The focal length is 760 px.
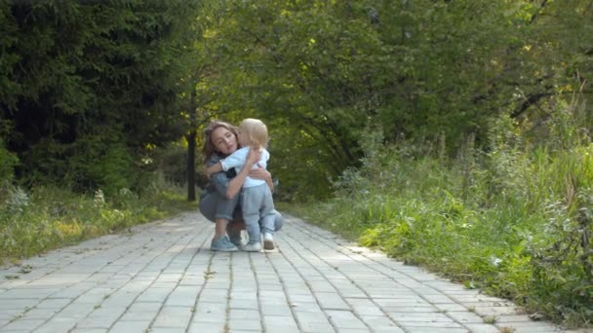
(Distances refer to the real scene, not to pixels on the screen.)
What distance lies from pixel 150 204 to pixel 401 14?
910cm

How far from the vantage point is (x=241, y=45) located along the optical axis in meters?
25.2

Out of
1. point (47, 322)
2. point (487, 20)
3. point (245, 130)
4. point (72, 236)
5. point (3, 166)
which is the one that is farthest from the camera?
point (487, 20)

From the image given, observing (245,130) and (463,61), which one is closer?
(245,130)

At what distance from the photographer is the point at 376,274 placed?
6602mm

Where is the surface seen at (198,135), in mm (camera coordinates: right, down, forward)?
(-4921, -1542, 38375)

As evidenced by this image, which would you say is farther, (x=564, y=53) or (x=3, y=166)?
(x=564, y=53)

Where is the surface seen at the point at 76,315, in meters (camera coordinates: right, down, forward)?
(-1.28, 0.87, 4.44)

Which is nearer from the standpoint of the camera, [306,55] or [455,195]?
[455,195]

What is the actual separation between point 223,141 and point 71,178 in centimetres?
909

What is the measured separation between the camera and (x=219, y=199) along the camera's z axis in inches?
333

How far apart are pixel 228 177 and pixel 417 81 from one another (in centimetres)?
1502

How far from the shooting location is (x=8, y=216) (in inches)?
401

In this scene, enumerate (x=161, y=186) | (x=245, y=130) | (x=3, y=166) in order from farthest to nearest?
(x=161, y=186)
(x=3, y=166)
(x=245, y=130)

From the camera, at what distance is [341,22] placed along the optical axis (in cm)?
2269

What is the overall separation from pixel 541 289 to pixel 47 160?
1351cm

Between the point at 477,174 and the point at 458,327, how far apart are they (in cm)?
623

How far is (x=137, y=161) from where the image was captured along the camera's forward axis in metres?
23.1

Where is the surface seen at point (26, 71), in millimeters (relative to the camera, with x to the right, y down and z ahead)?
(-4964, -1751, 14070)

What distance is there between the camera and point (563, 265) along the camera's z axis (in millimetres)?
4699

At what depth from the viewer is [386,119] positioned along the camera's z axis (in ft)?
72.3

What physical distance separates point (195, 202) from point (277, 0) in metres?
13.1

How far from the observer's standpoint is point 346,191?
16.7m
